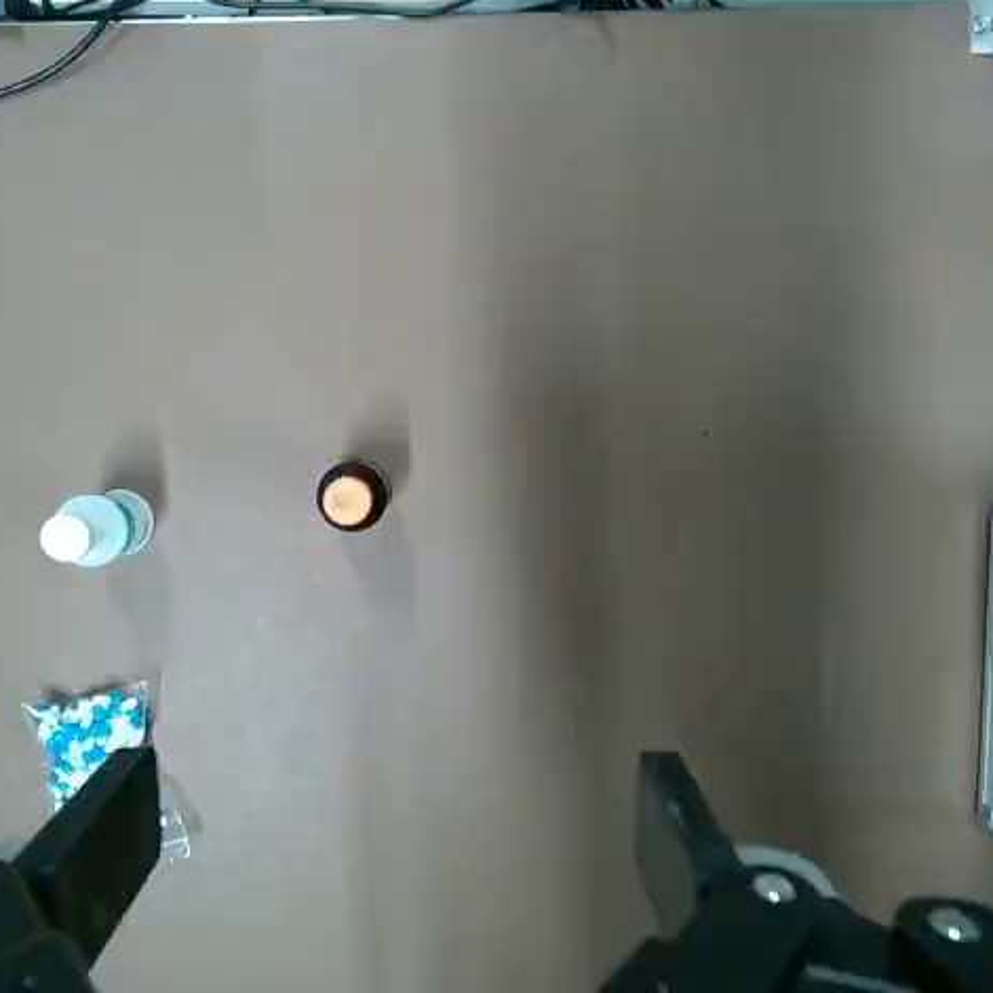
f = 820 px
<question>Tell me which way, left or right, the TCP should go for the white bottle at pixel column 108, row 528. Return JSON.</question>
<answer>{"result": "left"}</answer>
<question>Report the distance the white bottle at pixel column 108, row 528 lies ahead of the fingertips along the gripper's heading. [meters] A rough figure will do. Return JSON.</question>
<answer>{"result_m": 0.36}</answer>
